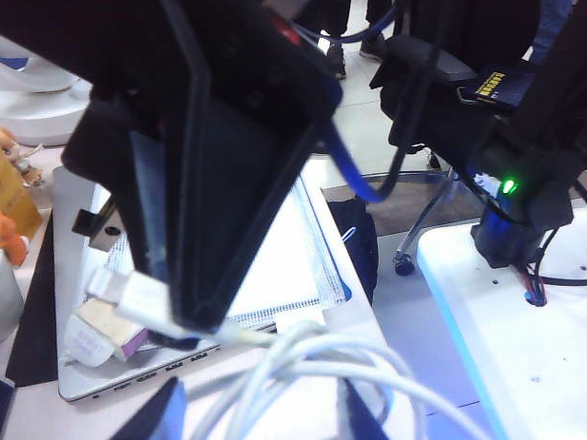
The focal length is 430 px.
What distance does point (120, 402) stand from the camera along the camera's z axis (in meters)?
0.353

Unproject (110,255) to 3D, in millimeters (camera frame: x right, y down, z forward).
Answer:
(-177, 34, 425)

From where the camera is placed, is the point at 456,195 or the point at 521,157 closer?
the point at 521,157

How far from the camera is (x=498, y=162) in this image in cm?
37.7

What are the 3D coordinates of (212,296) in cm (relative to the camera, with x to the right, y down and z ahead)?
(-1.8, 1.7, 9.6)

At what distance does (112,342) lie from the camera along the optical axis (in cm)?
33.0

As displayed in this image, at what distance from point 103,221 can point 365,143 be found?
1771mm

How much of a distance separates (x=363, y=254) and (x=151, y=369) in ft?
2.438

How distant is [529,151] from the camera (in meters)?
0.345

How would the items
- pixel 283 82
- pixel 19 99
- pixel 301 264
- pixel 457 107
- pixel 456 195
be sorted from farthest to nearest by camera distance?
pixel 456 195 > pixel 457 107 > pixel 19 99 > pixel 301 264 > pixel 283 82

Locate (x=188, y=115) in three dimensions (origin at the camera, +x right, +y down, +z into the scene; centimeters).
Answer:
(-2.6, -2.6, 10.6)

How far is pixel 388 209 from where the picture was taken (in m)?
1.609

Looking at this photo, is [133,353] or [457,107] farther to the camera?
[457,107]

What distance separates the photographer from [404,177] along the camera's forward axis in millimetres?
1719

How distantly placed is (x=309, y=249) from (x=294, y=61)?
1.081ft

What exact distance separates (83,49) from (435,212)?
1.553m

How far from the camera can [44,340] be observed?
39.3 cm

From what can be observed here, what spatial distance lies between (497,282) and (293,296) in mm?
205

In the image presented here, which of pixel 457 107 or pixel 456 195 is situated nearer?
pixel 457 107

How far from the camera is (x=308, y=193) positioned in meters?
0.518

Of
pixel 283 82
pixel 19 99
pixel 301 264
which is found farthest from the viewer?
pixel 19 99

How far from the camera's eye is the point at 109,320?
340mm

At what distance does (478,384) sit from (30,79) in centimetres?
65.4
